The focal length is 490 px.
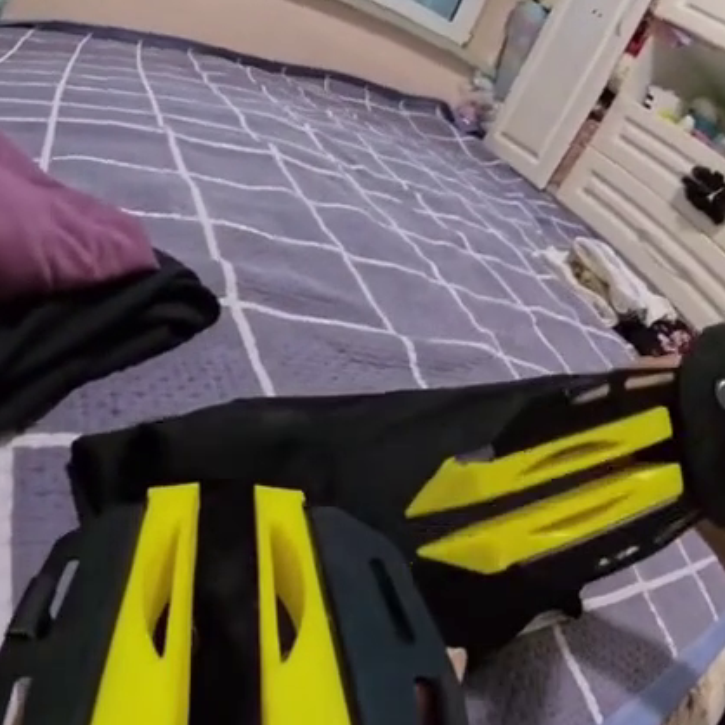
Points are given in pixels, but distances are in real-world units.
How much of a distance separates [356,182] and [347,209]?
19.0 cm

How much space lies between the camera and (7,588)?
0.156 metres

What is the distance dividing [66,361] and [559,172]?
1868mm

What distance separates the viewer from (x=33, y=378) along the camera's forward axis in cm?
22.6

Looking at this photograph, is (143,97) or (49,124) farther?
(143,97)

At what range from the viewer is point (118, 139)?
0.623 meters

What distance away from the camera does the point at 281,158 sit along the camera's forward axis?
0.818 m

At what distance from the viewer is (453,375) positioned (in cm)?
51.3

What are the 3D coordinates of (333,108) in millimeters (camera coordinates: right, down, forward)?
(-49, -814, 1505)

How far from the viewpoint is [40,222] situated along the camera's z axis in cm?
22.3

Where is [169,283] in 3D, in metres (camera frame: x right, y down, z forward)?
(-0.132, -0.060, 0.329)

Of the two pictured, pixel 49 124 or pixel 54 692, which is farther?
pixel 49 124

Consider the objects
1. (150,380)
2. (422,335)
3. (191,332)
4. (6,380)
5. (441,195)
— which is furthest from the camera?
(441,195)

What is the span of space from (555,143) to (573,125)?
0.096m

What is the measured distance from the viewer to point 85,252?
0.257 metres

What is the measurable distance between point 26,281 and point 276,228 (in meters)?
0.390

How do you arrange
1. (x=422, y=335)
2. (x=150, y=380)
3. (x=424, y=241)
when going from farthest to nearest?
(x=424, y=241) → (x=422, y=335) → (x=150, y=380)

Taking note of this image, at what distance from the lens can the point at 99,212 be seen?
29.5 cm

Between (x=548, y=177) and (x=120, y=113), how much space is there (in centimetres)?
148.1

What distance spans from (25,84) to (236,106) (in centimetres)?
45.1

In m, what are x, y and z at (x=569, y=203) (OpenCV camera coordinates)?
(0.752, -0.582, 1.708)

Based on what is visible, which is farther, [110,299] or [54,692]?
[110,299]

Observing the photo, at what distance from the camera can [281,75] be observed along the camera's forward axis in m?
1.637
